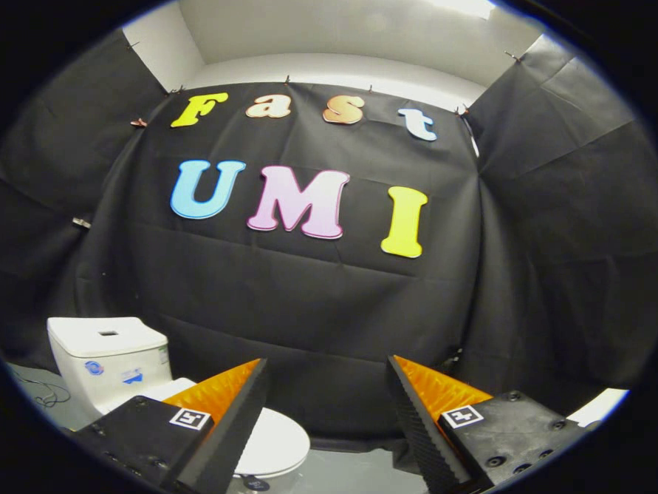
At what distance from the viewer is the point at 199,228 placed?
0.840 meters

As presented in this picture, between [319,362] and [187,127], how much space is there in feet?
4.594

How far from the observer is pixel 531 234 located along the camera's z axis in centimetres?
58.1

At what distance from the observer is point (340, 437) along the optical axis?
0.634 meters

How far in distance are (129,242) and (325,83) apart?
1.395 m

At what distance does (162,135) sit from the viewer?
0.953 metres

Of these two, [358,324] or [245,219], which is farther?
[245,219]

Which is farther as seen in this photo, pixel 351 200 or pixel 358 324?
pixel 351 200

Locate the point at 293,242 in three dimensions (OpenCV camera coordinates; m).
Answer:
(-0.122, -0.017, 0.826)

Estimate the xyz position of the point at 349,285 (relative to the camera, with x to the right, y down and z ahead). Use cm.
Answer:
(6.8, 14.7, 78.8)

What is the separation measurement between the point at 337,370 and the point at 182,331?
593 mm

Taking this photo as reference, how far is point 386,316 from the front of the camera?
2.485ft

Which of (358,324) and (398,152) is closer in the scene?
(358,324)

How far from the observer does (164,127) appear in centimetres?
97.0

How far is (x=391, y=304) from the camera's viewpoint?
30.29 inches

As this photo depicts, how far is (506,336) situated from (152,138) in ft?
6.186

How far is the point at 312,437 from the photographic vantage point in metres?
0.633

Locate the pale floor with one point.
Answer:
[339,486]
